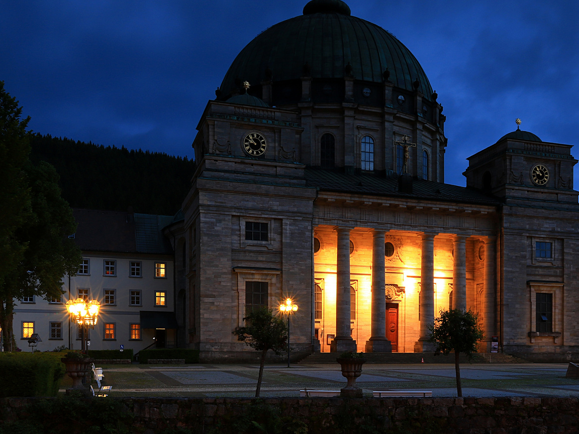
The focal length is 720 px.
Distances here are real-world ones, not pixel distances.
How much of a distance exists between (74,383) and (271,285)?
32.4 metres

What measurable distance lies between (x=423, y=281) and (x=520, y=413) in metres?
35.9

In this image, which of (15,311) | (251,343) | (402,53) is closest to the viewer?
(251,343)

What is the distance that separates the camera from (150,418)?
1782cm

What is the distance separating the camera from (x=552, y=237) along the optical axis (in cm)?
5853

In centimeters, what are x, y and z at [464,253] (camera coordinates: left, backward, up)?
(-1407, -5680, -294)

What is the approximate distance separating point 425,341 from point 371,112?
71.0ft

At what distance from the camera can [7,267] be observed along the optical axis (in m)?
27.4

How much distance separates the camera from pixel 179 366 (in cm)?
4473

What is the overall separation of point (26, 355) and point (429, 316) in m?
39.1

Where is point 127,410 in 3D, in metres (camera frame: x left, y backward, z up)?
(3.88, -17.66, -4.66)

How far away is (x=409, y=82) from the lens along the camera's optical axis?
67854 mm

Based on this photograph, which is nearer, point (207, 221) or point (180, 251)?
point (207, 221)

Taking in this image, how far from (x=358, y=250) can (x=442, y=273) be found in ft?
27.0

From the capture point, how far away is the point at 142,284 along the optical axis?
63.6 metres

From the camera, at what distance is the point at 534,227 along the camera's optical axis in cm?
5803

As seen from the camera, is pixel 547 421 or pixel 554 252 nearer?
pixel 547 421

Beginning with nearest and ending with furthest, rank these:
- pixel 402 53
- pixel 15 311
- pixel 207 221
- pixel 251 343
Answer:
1. pixel 251 343
2. pixel 207 221
3. pixel 15 311
4. pixel 402 53

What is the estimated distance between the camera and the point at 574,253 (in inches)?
2315

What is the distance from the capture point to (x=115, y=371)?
39146 mm

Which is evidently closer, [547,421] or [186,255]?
[547,421]

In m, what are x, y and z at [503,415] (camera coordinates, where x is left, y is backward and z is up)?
(-5.98, -19.64, -5.55)

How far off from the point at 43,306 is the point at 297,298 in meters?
22.6
